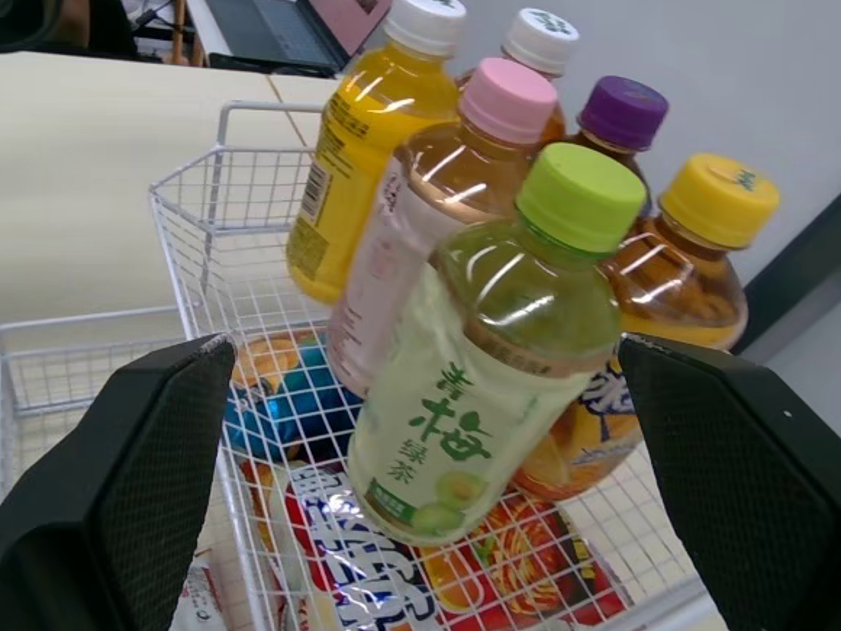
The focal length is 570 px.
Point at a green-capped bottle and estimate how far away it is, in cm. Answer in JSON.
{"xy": [479, 383], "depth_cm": 16.1}
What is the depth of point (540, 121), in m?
0.206
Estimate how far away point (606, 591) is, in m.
0.288
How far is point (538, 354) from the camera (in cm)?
15.2
